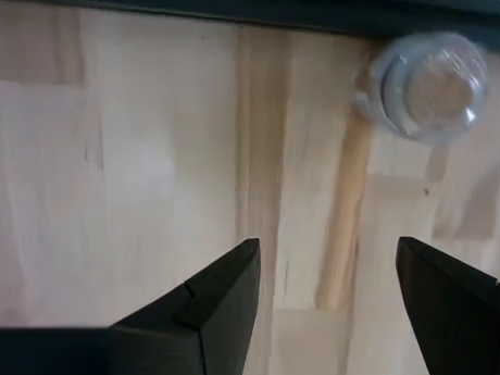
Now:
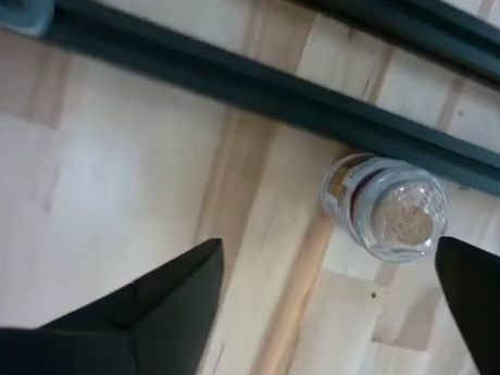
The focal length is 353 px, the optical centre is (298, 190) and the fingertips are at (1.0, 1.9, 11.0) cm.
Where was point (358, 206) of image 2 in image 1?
[388, 92]
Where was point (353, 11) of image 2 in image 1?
out of view
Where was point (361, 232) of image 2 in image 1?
[398, 120]
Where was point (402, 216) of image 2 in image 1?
[436, 89]
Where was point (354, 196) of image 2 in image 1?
[383, 84]
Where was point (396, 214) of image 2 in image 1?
[429, 88]
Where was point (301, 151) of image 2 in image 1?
[322, 57]
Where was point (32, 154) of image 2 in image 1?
[71, 118]
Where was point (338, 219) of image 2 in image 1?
[373, 115]
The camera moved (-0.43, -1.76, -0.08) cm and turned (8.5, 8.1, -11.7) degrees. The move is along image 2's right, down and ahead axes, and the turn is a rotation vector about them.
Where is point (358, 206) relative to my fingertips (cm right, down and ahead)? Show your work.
Match in image 1: (388, 92)
Lens distortion: small
With the camera's turn undone = (388, 92) rotated by (-8.5, -8.1, 11.7) degrees = (347, 162)
Shift in y = 162 - 206 = -44 px
Pixels from centre = 162 - 190 = -28 px
Depth = (focal length * move down - pixels from centre * move ahead) / shift = (353 * (-1.76) - (-28) * (-0.08)) / (-44) = (-621.28 - 2.24) / (-44) = -623.52 / (-44) = 14.2 cm
Right of the camera = (x - centre x) * depth / focal length = (358 - 298) * 14.2 / 353 = 2.4 cm
Down from the camera = (y - centre y) * depth / focal length = (206 - 190) * 14.2 / 353 = 0.6 cm
Offset = (right, down, depth) - fingertips = (2.4, 0.6, 14.2) - (1.0, 1.9, 11.0) = (1.4, -1.3, 3.2) cm
Would closing now pinch that exact spot? no
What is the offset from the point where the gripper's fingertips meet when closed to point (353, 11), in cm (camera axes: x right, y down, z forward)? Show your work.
Match in image 1: out of view, so can't triangulate
Estimated depth ≈ 15.3 cm
Right of the camera = (x - centre x) * depth / focal length = (353 - 298) * 15.3 / 353 = 2.4 cm
Down from the camera = (y - centre y) * depth / focal length = (11 - 190) * 15.3 / 353 = -7.8 cm
Offset = (right, down, depth) - fingertips = (2.4, -7.8, 15.3) - (1.0, 1.9, 11.0) = (1.4, -9.7, 4.3) cm
Would closing now pinch that exact spot? no
